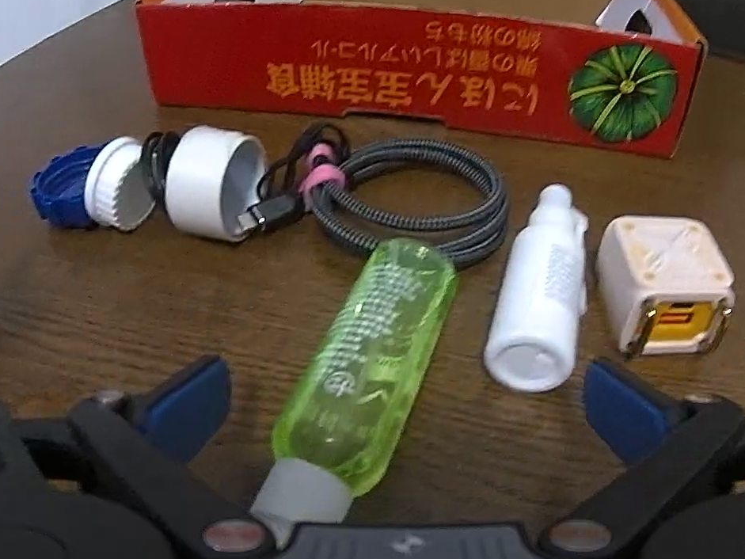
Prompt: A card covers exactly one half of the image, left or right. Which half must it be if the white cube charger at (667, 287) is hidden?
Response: right

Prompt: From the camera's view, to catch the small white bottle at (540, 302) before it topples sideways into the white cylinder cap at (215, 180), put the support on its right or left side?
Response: left

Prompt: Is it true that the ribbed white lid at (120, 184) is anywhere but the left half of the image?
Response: no

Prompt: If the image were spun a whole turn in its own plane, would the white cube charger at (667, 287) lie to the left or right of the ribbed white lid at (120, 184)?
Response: right

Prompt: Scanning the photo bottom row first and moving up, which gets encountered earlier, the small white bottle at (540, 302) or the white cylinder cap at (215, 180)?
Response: the small white bottle

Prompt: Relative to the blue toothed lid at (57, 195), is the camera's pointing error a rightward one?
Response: yes

